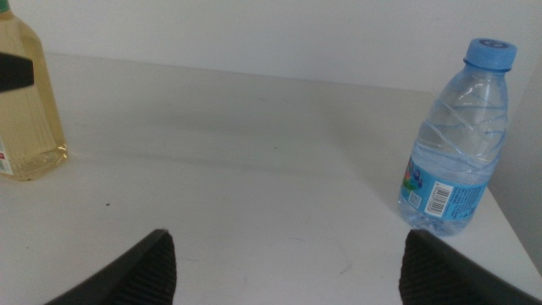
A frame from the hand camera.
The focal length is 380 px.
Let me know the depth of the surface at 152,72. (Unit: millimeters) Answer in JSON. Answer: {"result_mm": 589}
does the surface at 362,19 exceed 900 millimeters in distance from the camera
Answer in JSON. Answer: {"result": false}
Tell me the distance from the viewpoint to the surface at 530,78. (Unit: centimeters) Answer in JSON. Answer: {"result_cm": 59.9}
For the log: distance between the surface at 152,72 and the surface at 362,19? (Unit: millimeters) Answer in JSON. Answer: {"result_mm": 326}
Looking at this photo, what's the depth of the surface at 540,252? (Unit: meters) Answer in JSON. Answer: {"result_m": 0.530}
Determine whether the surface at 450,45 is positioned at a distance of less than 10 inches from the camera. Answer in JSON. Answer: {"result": false}
